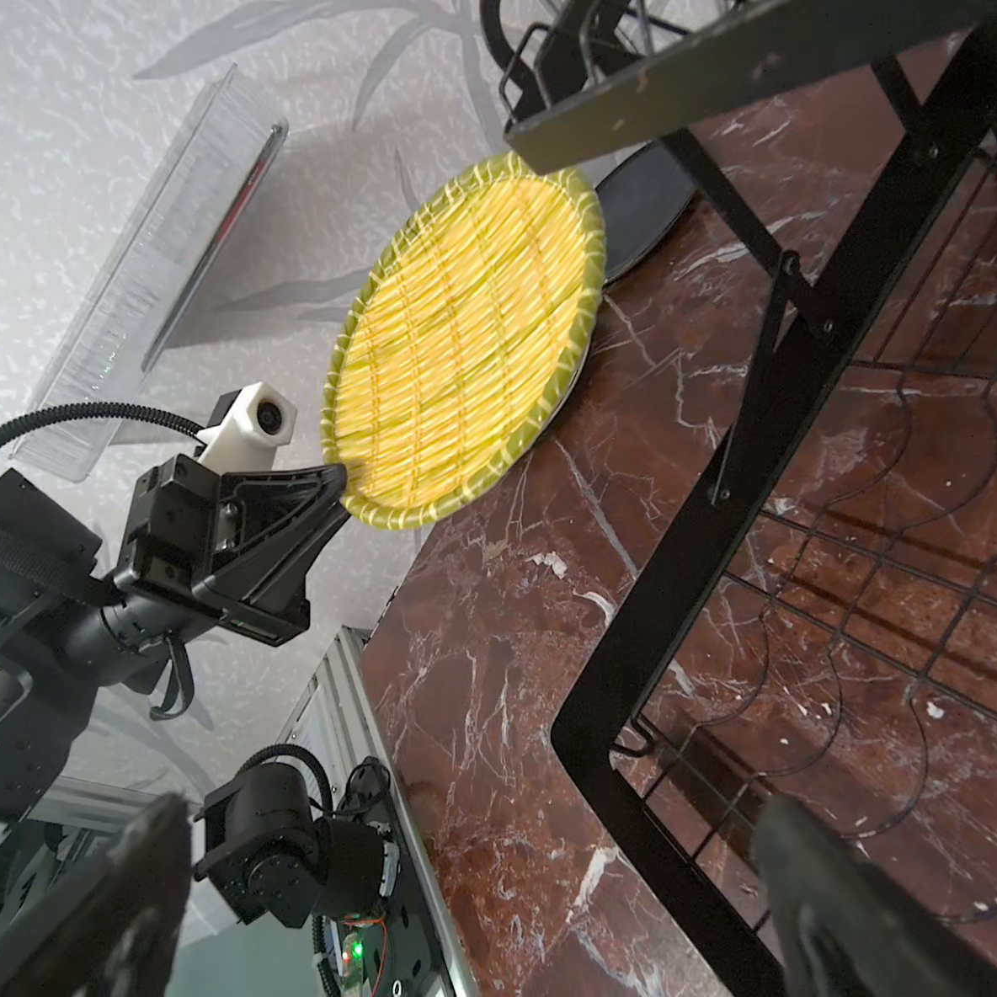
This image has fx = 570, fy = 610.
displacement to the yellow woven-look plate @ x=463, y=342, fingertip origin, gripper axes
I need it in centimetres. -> To get to the yellow woven-look plate @ x=463, y=342: 1 cm left, 3 cm up and 21 cm forward.
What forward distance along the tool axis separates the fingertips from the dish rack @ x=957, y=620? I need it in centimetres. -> Close to 12 cm.
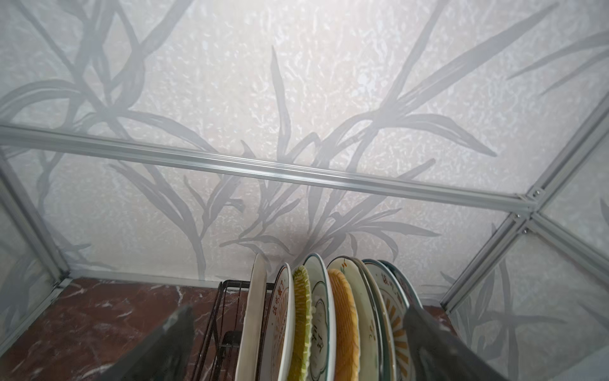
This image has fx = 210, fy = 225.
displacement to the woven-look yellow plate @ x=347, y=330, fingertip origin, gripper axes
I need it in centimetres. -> To get to the woven-look yellow plate @ x=347, y=330: 5 cm right, 15 cm down and 9 cm forward.
